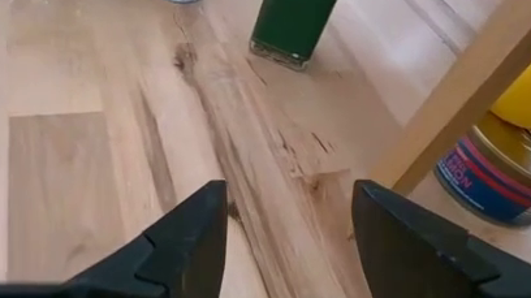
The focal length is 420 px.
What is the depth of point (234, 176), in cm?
21.5
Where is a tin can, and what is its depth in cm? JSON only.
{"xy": [514, 171], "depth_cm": 21.2}
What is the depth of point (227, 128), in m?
0.235
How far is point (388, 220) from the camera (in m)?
0.084
